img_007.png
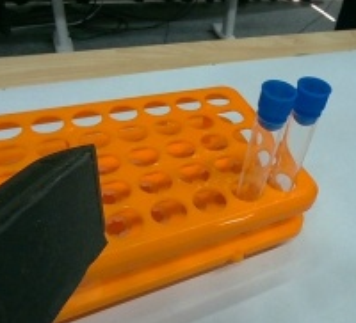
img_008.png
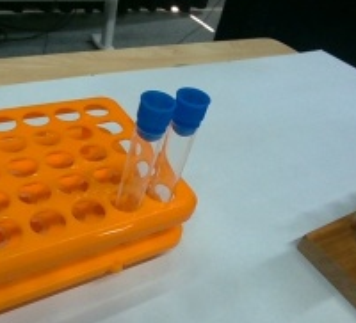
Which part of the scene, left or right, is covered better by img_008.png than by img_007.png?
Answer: right
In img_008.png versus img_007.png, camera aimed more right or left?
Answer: right
